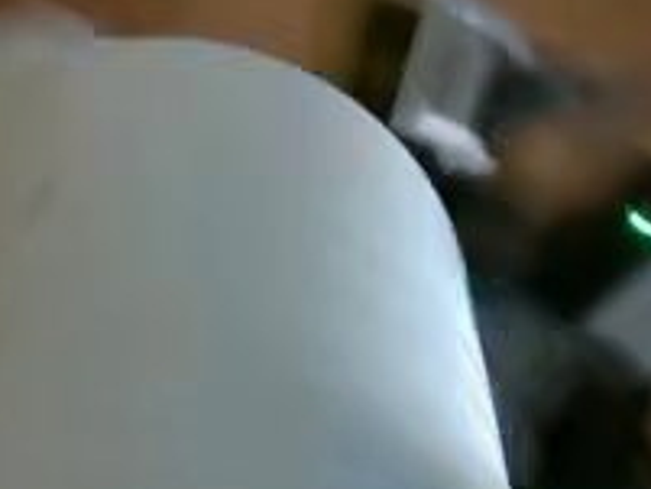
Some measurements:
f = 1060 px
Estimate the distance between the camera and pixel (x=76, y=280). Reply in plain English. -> I'd say 3.1 in.
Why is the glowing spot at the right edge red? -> The glowing spot at the right edge is green, not red.
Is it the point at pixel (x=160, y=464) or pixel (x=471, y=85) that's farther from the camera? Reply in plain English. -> It would be pixel (x=471, y=85).
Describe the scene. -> A large, smooth, pale grey-white surface with a rounded corner fills most of the left and centre. Behind it on the right are blurry dark, grey and white shapes, with a small glowing green spot at the right edge. The background along the top is brownish-orange.
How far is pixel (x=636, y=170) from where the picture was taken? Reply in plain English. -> It's 13.2 in away.
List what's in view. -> Large pale rounded surface, blurry dark and grey objects, small green light, brownish background
